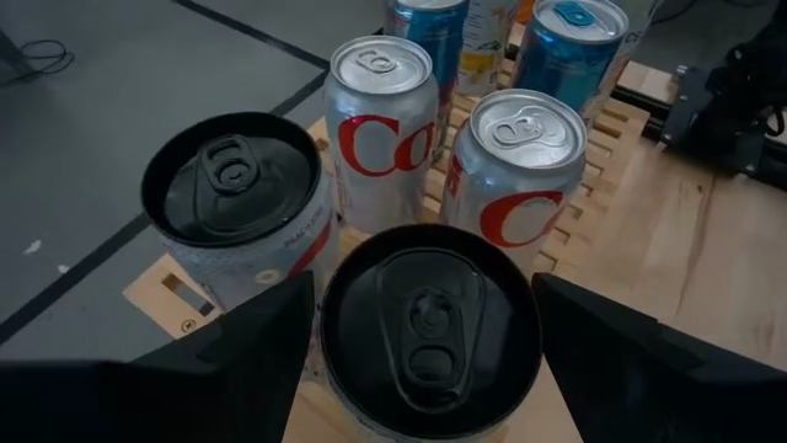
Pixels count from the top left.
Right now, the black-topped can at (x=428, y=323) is 1.4cm from the gripper tips.
